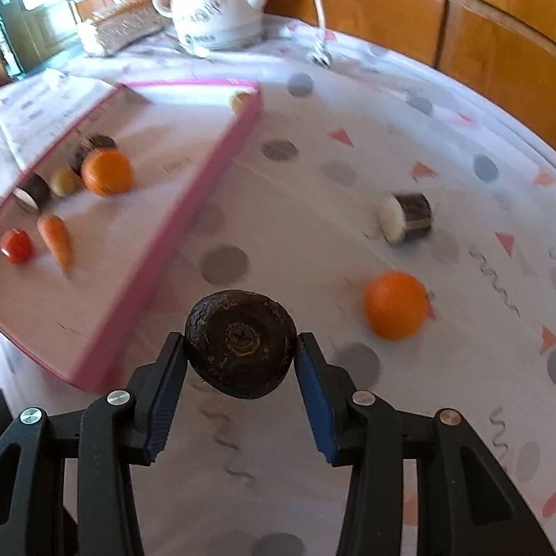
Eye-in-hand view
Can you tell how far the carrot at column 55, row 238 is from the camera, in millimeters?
That's 198mm.
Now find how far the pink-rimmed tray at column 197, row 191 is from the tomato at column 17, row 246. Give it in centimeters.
It's about 15cm.
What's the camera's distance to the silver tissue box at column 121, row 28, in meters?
Roughly 0.48m.
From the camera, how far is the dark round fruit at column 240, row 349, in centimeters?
11cm from the camera.
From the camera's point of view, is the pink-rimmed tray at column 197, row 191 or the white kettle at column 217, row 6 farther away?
The white kettle is the farther one.
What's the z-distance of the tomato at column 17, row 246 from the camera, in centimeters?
Looks like 19cm.
